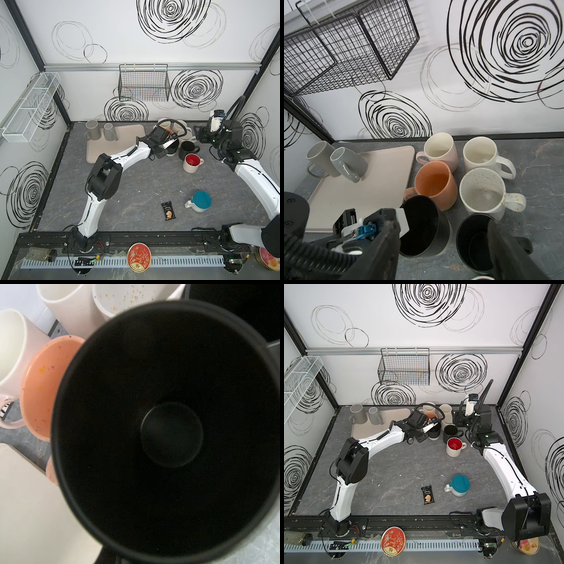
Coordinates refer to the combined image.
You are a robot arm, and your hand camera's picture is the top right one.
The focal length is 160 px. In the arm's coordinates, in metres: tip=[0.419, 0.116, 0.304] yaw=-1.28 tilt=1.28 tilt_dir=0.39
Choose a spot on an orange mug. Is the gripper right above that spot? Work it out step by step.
Orange mug: pixel (435, 186)
Where the gripper would land: (482, 275)
Error right in the image ≈ -0.101 m
Error up in the image ≈ 0.189 m
Image right, in the arm's axes = (cos(yaw), sin(yaw)) = (cos(-1.28), sin(-1.28)) = (0.287, -0.958)
Image up, in the arm's axes = (-sin(yaw), cos(yaw)) = (0.958, 0.287)
Move = error right · image right + error up · image up = -0.101 · (0.287, -0.958) + 0.189 · (0.958, 0.287) = (0.152, 0.151) m
Goal = tip + move = (0.419, 0.116) + (0.152, 0.151) = (0.571, 0.267) m
Length of the move = √(0.152² + 0.151²) = 0.214 m
Lined up (within 0.02 m)? 0.214 ≥ 0.02, so no
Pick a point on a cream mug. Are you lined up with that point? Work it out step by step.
Cream mug: pixel (479, 152)
Where the gripper would land: (482, 275)
Error right in the image ≈ 0.031 m
Error up in the image ≈ 0.238 m
Image right, in the arm's axes = (cos(yaw), sin(yaw)) = (cos(-1.28), sin(-1.28)) = (0.287, -0.958)
Image up, in the arm's axes = (-sin(yaw), cos(yaw)) = (0.958, 0.287)
Move = error right · image right + error up · image up = 0.031 · (0.287, -0.958) + 0.238 · (0.958, 0.287) = (0.237, 0.039) m
Goal = tip + move = (0.419, 0.116) + (0.237, 0.039) = (0.656, 0.155) m
Length of the move = √(0.237² + 0.039²) = 0.240 m
Lined up (within 0.02 m)? 0.240 ≥ 0.02, so no
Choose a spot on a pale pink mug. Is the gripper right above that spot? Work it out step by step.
Pale pink mug: pixel (439, 148)
Where the gripper would land: (482, 275)
Error right in the image ≈ -0.075 m
Error up in the image ≈ 0.271 m
Image right, in the arm's axes = (cos(yaw), sin(yaw)) = (cos(-1.28), sin(-1.28)) = (0.287, -0.958)
Image up, in the arm's axes = (-sin(yaw), cos(yaw)) = (0.958, 0.287)
Move = error right · image right + error up · image up = -0.075 · (0.287, -0.958) + 0.271 · (0.958, 0.287) = (0.238, 0.150) m
Goal = tip + move = (0.419, 0.116) + (0.238, 0.150) = (0.657, 0.266) m
Length of the move = √(0.238² + 0.150²) = 0.281 m
Lined up (within 0.02 m)? 0.281 ≥ 0.02, so no
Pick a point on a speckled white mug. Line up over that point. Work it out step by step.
Speckled white mug: pixel (482, 191)
Where the gripper would land: (482, 275)
Error right in the image ≈ 0.018 m
Error up in the image ≈ 0.159 m
Image right, in the arm's axes = (cos(yaw), sin(yaw)) = (cos(-1.28), sin(-1.28)) = (0.287, -0.958)
Image up, in the arm's axes = (-sin(yaw), cos(yaw)) = (0.958, 0.287)
Move = error right · image right + error up · image up = 0.018 · (0.287, -0.958) + 0.159 · (0.958, 0.287) = (0.157, 0.028) m
Goal = tip + move = (0.419, 0.116) + (0.157, 0.028) = (0.576, 0.144) m
Length of the move = √(0.157² + 0.028²) = 0.159 m
Already lined up (within 0.02 m)? 0.159 ≥ 0.02, so no
